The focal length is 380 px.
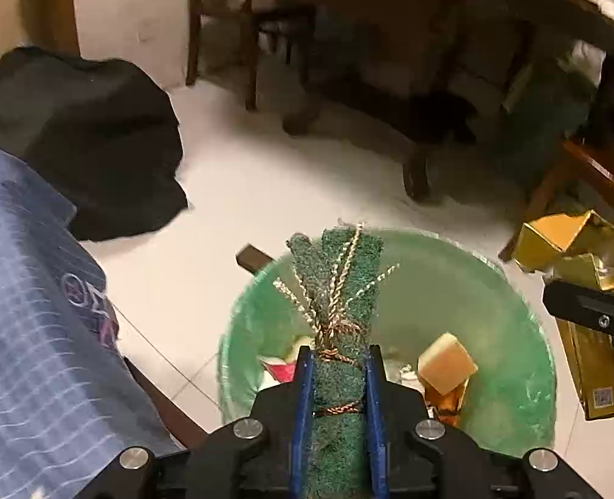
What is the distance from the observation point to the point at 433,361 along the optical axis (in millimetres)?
320

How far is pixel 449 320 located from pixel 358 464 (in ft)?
0.901

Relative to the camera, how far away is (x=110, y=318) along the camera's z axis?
0.409m

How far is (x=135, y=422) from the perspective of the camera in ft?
0.640

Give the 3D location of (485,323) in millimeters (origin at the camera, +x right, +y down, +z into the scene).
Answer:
(160, 66, 304)

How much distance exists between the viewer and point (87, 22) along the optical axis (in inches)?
40.16

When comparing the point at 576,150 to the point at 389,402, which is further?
the point at 576,150

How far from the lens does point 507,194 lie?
47.10 inches

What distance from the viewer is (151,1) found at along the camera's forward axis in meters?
1.183

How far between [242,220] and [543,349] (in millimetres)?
871

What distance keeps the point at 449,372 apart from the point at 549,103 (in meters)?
1.221

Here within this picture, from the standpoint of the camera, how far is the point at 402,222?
3.431 ft

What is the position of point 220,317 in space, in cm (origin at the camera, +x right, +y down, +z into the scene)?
(-19.4, 15.1, 81.4)

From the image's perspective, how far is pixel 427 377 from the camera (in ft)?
1.047

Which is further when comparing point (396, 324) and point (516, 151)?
point (516, 151)

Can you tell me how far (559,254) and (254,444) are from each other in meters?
0.155

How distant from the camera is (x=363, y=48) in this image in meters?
1.111

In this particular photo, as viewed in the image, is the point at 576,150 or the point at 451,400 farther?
the point at 576,150

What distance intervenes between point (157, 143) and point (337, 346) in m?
1.194

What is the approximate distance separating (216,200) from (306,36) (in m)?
0.930

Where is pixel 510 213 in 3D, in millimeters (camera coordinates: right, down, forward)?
(682, -126, 1121)

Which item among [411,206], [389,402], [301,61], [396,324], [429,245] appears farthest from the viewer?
[301,61]

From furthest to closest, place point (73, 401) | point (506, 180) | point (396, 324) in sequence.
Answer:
1. point (506, 180)
2. point (396, 324)
3. point (73, 401)
